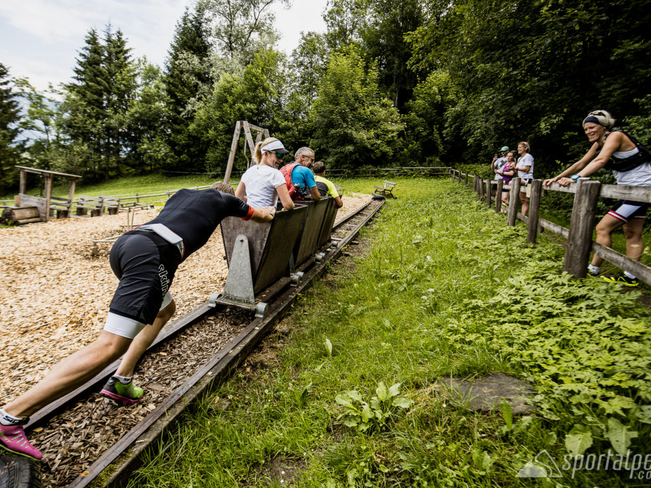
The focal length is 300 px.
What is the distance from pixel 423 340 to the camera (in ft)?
9.63

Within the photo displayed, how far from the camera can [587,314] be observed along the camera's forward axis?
2492mm

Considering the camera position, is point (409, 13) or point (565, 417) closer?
point (565, 417)

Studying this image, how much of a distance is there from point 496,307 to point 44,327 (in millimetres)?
5708

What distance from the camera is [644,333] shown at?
215cm

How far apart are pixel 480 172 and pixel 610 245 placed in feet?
77.1

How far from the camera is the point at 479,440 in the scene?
1.78 meters

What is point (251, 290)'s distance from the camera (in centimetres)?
375

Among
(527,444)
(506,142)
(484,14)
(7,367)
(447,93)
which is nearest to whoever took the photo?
(527,444)

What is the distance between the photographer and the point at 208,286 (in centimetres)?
513

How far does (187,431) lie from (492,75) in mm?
12837

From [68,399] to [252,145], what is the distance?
8.78 metres

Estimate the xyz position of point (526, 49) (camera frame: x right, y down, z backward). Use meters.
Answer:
(5.91, -5.72, -9.00)

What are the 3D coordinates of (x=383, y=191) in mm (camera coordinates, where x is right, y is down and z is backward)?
(3244, -2926, -16833)

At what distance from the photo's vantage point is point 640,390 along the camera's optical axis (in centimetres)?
169

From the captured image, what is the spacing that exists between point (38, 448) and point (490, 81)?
13724 millimetres

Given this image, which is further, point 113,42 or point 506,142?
point 113,42

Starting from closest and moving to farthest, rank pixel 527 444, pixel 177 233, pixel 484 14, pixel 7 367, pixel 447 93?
pixel 527 444 → pixel 177 233 → pixel 7 367 → pixel 484 14 → pixel 447 93

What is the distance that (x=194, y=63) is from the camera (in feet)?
104

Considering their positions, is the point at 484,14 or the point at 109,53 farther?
the point at 109,53

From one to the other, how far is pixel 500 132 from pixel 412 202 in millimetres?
4010

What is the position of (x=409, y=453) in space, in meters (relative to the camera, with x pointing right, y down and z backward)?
(0.52, 1.29, -1.85)

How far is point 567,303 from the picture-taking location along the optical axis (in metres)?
2.86
